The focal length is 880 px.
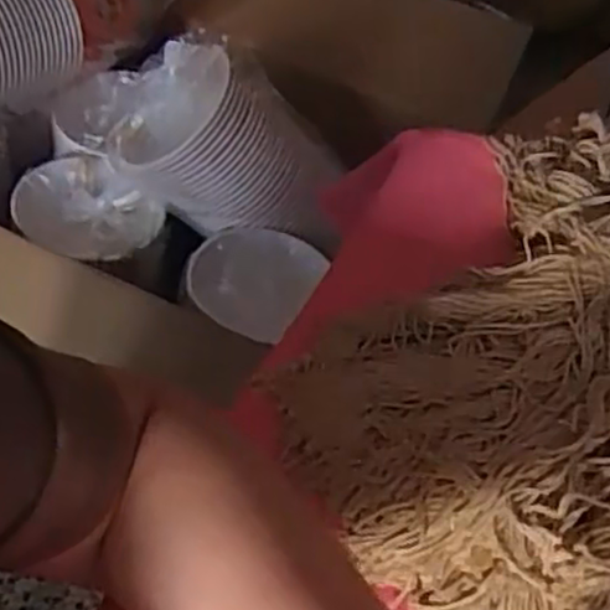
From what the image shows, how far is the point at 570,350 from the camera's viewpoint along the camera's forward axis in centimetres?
46.4

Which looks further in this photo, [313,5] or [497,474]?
[313,5]

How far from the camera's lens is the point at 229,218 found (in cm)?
98.7

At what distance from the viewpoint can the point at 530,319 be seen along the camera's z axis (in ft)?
1.573

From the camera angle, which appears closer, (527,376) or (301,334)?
(527,376)

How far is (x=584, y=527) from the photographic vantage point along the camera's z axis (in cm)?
40.2

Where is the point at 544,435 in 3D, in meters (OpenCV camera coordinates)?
(0.119, 0.065, 0.436)

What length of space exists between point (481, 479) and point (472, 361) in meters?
0.071

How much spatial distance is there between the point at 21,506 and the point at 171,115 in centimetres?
69.8

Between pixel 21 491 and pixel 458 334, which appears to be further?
pixel 458 334

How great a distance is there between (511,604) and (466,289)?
0.597 ft

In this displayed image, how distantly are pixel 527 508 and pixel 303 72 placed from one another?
912 mm

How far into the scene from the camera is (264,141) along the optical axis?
95.7cm

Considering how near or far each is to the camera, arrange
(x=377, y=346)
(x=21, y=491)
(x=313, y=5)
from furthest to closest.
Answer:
(x=313, y=5), (x=377, y=346), (x=21, y=491)

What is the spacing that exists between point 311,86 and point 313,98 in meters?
0.017

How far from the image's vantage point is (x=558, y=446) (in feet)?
1.414

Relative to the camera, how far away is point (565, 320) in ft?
1.564

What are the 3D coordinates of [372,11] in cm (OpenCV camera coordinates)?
(9.6, -41.6, 124.2)

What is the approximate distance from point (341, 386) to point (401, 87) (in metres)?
0.841

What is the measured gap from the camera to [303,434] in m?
0.455

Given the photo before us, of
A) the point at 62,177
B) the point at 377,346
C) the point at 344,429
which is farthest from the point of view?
the point at 62,177

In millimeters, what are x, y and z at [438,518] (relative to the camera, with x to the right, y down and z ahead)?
(63, 101, 417)

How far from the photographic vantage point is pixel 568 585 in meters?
0.389
